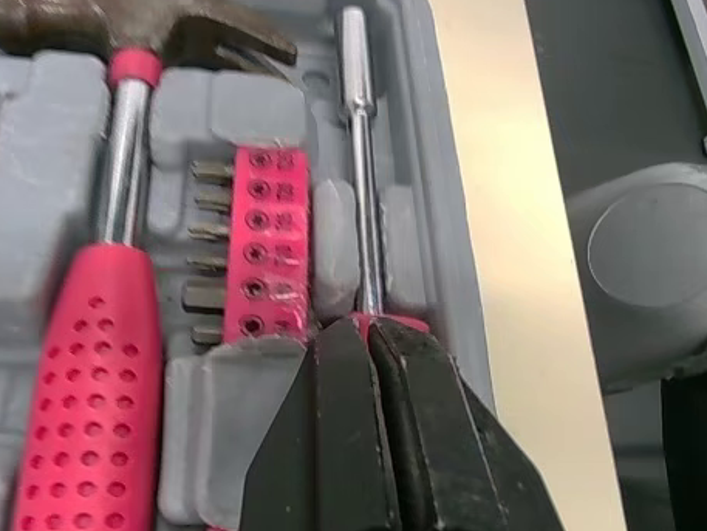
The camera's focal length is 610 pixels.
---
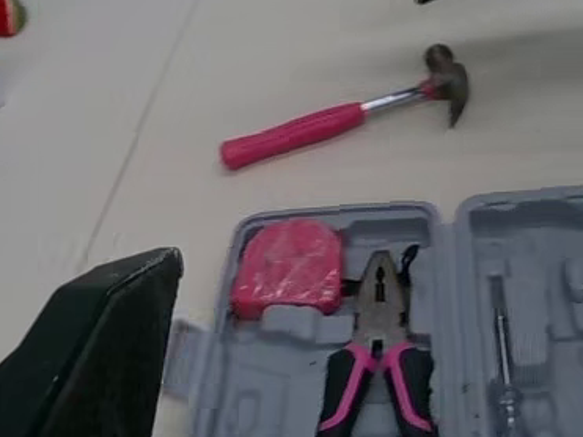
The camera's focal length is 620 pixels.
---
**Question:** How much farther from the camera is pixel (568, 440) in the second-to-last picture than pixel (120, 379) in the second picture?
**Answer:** 5.8 cm

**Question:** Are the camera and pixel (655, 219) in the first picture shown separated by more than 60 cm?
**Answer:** No

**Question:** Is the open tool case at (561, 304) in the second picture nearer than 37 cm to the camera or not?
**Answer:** Yes

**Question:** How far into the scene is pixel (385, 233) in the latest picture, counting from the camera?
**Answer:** About 34.2 cm

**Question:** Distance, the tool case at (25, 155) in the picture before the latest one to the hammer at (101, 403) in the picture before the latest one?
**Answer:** About 5.3 cm

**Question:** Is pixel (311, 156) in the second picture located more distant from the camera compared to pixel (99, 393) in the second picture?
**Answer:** Yes

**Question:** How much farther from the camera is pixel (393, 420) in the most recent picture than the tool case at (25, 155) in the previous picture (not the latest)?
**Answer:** 16.0 cm

